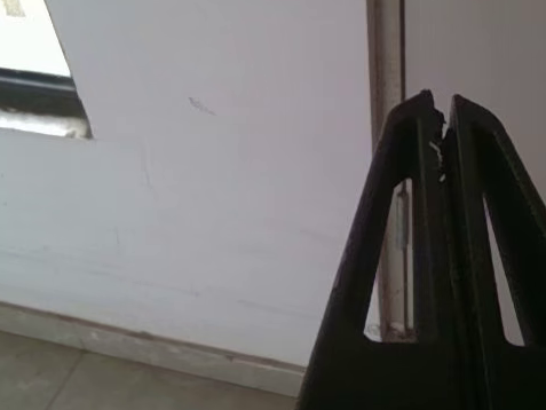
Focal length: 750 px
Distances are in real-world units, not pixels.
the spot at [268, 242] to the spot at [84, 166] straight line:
287 mm
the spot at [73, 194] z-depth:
1170 mm
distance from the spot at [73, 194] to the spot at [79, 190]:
16 mm
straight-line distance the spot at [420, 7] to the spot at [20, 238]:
833 mm
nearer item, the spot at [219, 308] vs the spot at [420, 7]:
the spot at [420, 7]
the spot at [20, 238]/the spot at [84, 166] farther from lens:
the spot at [20, 238]
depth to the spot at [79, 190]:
1159 mm
